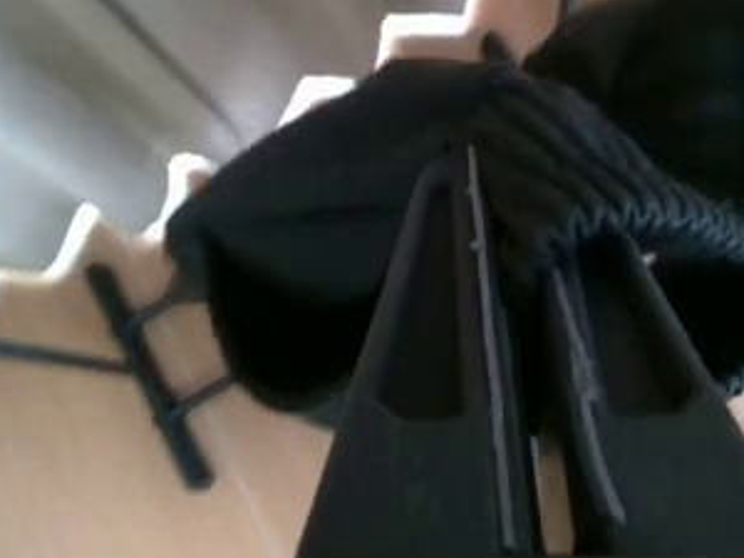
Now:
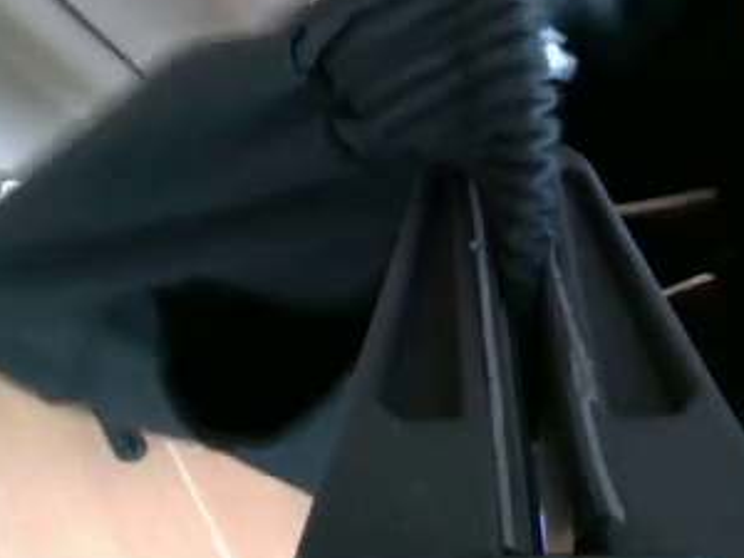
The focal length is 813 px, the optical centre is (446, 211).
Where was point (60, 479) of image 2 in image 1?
[128, 504]
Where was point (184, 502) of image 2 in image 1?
[250, 532]
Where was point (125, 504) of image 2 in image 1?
[191, 532]
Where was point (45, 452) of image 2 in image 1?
[114, 476]
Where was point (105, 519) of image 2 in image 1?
[172, 546]
